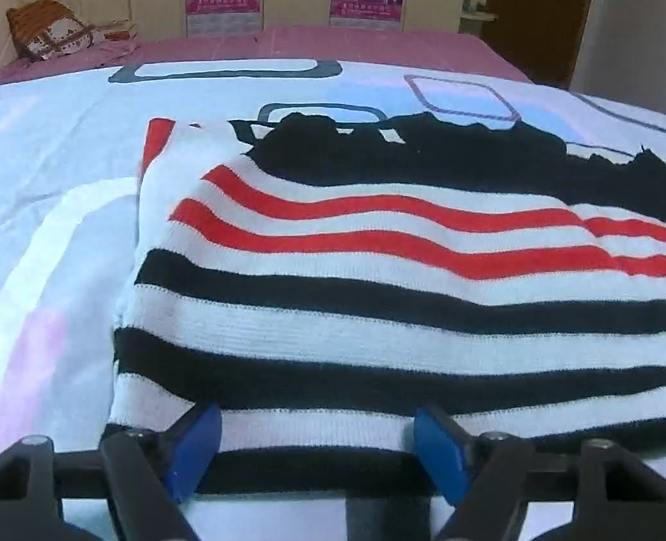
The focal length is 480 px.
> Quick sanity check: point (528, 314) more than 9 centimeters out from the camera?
Yes
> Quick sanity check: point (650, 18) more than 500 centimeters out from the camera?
No
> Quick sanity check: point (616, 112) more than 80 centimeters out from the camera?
No
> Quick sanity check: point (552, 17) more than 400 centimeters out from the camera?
No
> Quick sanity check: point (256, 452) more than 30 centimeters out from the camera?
No
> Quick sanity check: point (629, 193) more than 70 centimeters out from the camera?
No
